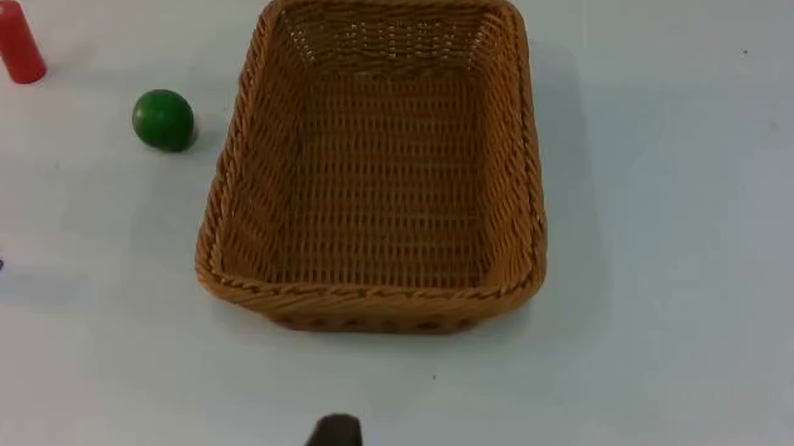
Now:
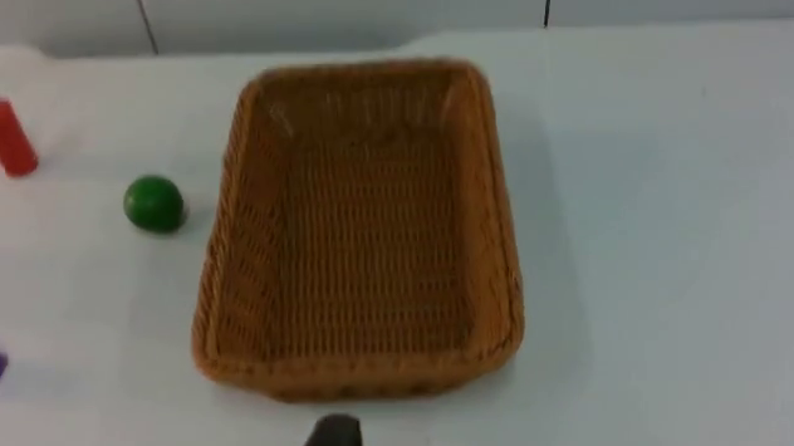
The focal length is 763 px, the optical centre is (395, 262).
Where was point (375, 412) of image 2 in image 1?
[381, 346]
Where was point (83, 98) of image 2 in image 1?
[96, 10]
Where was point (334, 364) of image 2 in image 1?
[345, 290]
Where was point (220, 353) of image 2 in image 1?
[225, 270]
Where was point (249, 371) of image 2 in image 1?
[254, 290]
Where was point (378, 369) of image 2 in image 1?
[390, 298]
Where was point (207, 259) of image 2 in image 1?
[217, 176]
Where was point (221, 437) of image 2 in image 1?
[220, 359]
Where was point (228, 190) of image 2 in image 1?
[243, 106]
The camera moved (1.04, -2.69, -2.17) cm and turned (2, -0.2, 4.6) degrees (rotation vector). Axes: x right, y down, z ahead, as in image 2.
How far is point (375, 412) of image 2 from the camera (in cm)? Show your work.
Match in image 1: (381, 346)
Lens distortion: small
Without the rotation = (381, 346) rotated by (-2, 0.2, -4.6) degrees = (391, 374)
Disparity in y = 374 - 412 = -38 px
Pixels from centre = 374 - 262 = 112 px
Depth = (focal length × move down - pixels from centre × move ahead) / disparity = (763 × (-2.69) - 112 × (-2.17)) / (-38) = (-2052.47 - (-243.04)) / (-38) = -1809.43 / (-38) = 47.6 cm
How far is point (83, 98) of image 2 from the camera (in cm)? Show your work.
Match in image 1: (96, 10)
Lens distortion: small
Without the rotation = (96, 10) rotated by (-2, 0.2, -4.6) degrees = (84, 64)
Disparity in y = 64 - 98 = -34 px
Pixels from centre = 64 - 262 = -198 px
Depth = (focal length × move down - pixels from centre × move ahead) / disparity = (763 × (-2.69) - (-198) × (-2.17)) / (-34) = (-2052.47 - 429.66) / (-34) = -2482.13 / (-34) = 73.0 cm
